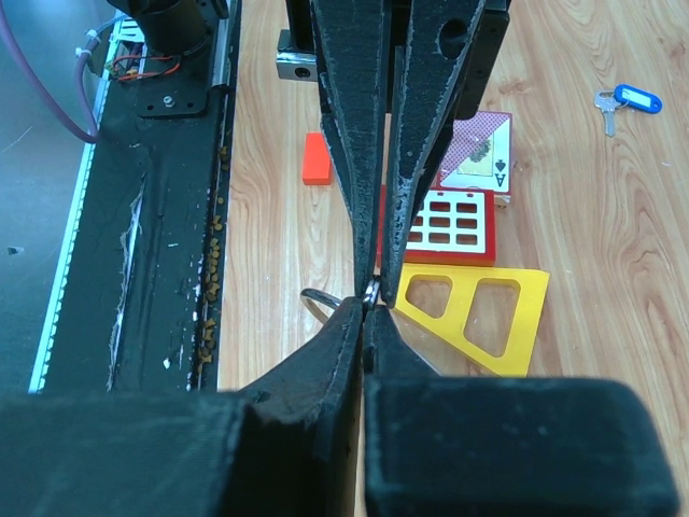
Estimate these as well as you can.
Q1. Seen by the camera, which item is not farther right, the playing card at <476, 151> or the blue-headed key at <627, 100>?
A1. the playing card

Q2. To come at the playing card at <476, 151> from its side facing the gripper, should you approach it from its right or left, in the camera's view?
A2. left

